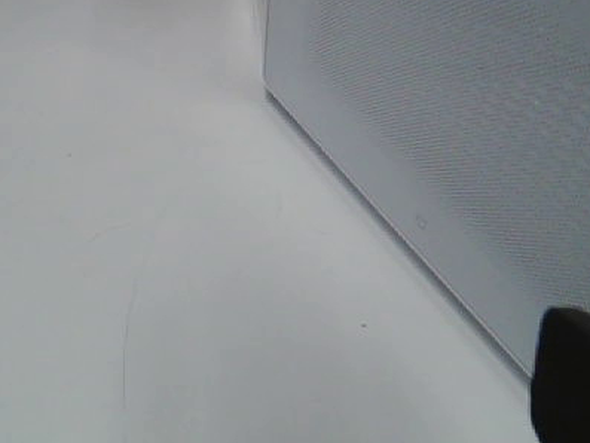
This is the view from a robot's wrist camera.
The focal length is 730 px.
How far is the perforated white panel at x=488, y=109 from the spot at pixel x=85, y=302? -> The distance separating the perforated white panel at x=488, y=109 and the spot at pixel x=85, y=302 is roughly 0.243 metres.
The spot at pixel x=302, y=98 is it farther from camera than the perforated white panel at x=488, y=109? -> Yes
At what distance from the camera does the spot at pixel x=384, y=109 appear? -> From the lens, the spot at pixel x=384, y=109 is about 0.420 metres away.
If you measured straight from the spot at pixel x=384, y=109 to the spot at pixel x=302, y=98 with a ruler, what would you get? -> The distance separating the spot at pixel x=384, y=109 and the spot at pixel x=302, y=98 is roughly 0.095 metres.
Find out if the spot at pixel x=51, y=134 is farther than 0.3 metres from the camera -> Yes
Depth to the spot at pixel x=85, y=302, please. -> From the viewpoint of this photo, the spot at pixel x=85, y=302 is 0.418 metres away.
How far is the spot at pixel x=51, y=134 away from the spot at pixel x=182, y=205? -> The 3D distance between the spot at pixel x=51, y=134 and the spot at pixel x=182, y=205 comes to 0.116 metres.
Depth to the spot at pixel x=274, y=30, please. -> From the viewpoint of this photo, the spot at pixel x=274, y=30 is 0.497 metres away.
